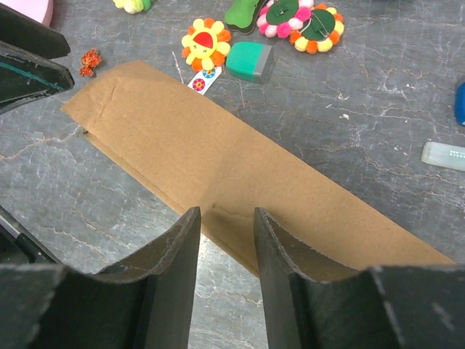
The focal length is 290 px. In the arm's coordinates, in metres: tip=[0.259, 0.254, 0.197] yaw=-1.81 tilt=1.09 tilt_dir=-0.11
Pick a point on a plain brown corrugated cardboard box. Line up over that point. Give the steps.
Plain brown corrugated cardboard box: pixel (187, 149)
Going straight down, the gripper lands at: (230, 215)
Error right in the picture: about -0.025 m
Error up in the picture: about 0.038 m
Picture right, in the arm's axes = (cos(yaw), sin(yaw)) = (cos(-1.81), sin(-1.81)) = (-0.237, -0.972)
Picture up, in the arm's axes = (-sin(yaw), cos(yaw)) = (0.972, -0.237)
Move = error right * picture right + error up * picture up = -0.025 * (-0.237, -0.972) + 0.038 * (0.972, -0.237) = (0.043, 0.015) m
Goal = tip + move = (0.259, 0.254) + (0.043, 0.015) = (0.302, 0.269) m
Length of the move = sqrt(0.043^2 + 0.015^2) = 0.046 m
Lined up before moving (within 0.02 m)? 0.046 >= 0.02, so no
